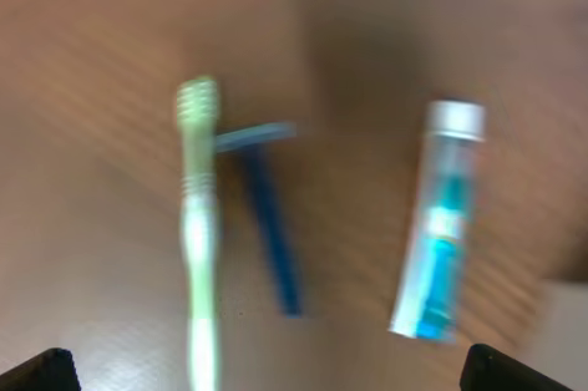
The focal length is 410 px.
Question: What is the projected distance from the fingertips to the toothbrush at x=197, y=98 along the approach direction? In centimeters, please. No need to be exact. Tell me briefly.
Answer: The along-axis distance from the fingertips to the toothbrush at x=197, y=98 works out to 19 centimeters.

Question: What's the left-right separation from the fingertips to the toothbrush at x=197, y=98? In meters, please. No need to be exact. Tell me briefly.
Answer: Measured left/right from the fingertips, the toothbrush at x=197, y=98 sits 0.04 meters to the left.

